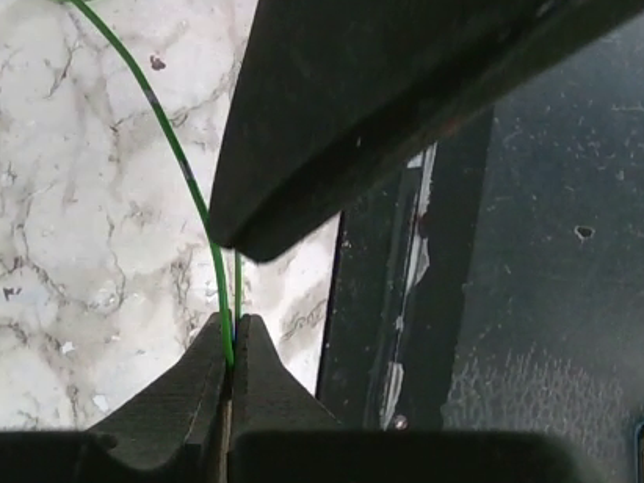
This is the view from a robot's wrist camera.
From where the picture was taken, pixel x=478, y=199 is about 0.50 m away.
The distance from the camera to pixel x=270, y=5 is 0.08 m.
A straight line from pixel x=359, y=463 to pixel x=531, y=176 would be 0.53 m long.
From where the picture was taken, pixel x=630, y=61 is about 0.57 m away.
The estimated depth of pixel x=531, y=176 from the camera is 0.53 m.
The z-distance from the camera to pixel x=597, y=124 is 0.56 m.
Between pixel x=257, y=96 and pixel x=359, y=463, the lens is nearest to pixel x=359, y=463.
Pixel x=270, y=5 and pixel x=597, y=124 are 0.54 m apart.
